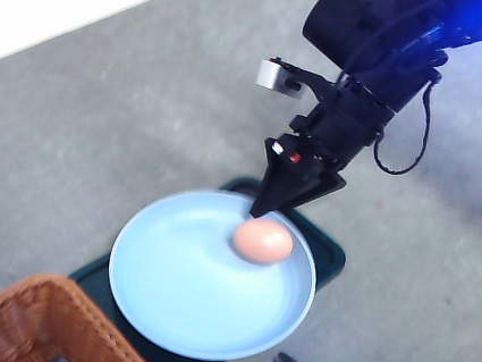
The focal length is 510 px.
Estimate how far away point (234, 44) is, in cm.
81.8
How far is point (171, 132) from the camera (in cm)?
68.4
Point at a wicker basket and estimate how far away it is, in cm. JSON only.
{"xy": [43, 318], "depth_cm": 46.8}
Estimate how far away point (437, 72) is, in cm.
43.8
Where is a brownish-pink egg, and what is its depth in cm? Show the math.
Pixel: (262, 240)
Edge pixels: (233, 241), (293, 241)
Size in pixels = 293 - 233 = 60 px
Real size ~ 6.3 cm
Distance from the camera = focal length * real size / size in pixels = 510 * 6.3 / 60 = 53.5 cm
